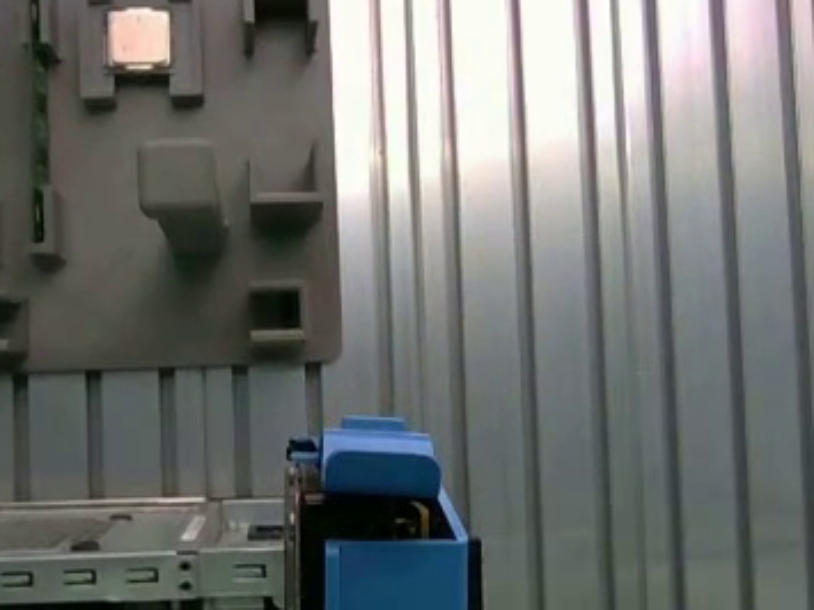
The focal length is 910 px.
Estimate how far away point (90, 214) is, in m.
0.484
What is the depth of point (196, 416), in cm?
49.1
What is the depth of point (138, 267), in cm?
48.6
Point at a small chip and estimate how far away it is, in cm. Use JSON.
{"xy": [138, 35], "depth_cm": 47.8}
